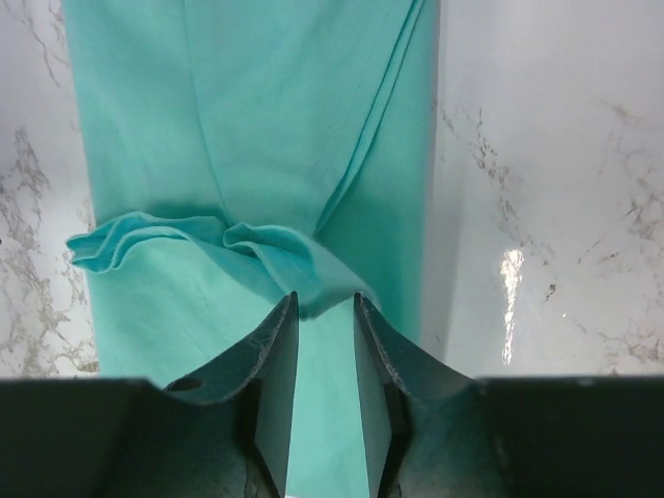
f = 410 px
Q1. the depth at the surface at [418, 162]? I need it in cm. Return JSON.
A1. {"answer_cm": 20.7}

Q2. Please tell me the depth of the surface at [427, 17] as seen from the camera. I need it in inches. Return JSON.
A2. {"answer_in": 7.6}

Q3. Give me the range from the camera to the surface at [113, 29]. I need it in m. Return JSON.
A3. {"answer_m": 0.244}

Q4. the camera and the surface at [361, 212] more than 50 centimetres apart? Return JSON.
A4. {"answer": false}

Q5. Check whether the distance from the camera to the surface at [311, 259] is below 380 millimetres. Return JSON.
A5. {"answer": true}

